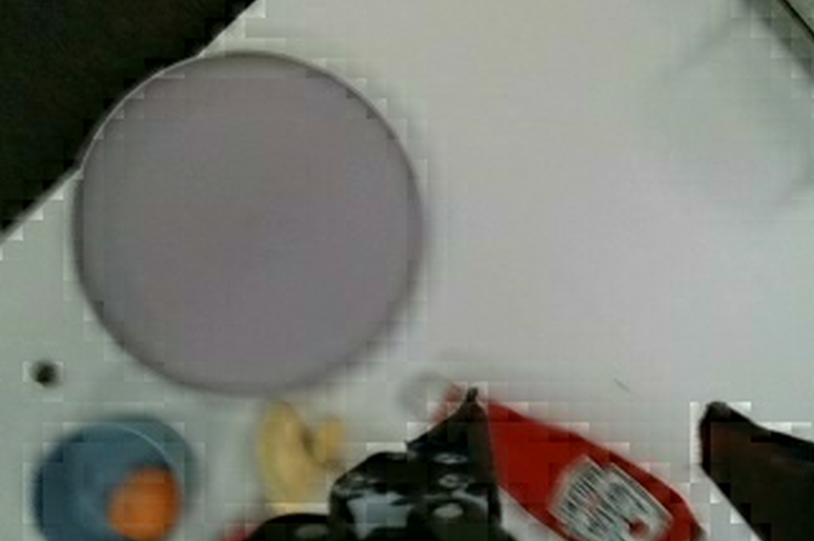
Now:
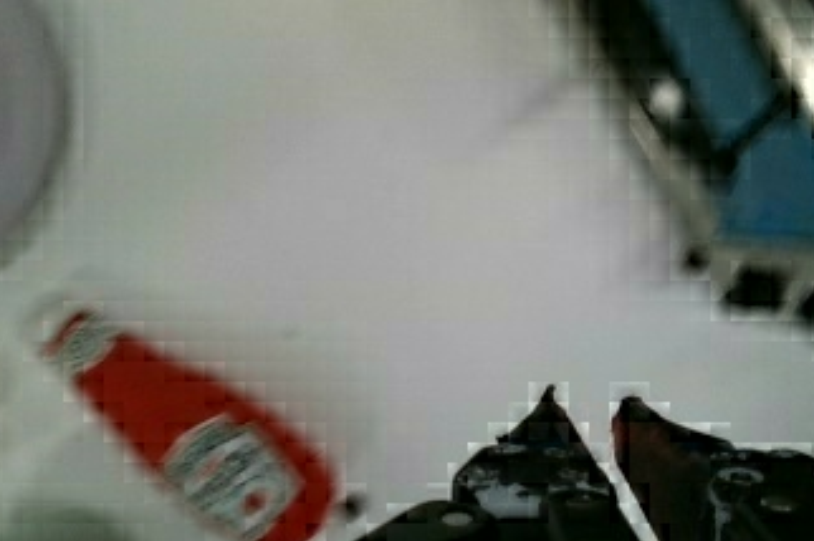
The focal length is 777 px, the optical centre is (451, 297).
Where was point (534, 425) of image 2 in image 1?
on the gripper
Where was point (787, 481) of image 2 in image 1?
on the gripper
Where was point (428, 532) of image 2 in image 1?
on the gripper
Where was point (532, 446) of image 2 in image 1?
on the gripper
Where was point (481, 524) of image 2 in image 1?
on the gripper
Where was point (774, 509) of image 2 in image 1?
on the gripper
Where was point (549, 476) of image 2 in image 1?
on the gripper
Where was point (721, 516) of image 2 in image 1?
on the gripper
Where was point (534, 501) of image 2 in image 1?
on the gripper
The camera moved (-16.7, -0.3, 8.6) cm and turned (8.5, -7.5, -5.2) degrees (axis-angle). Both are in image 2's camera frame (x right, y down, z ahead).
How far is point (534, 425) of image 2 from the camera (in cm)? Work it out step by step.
Same point in image 1: it moves with the camera, so can't triangulate
Depth by eye: about 14.4 cm
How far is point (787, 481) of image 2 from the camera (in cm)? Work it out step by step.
Same point in image 1: it moves with the camera, so can't triangulate
Depth by eye: about 11.9 cm
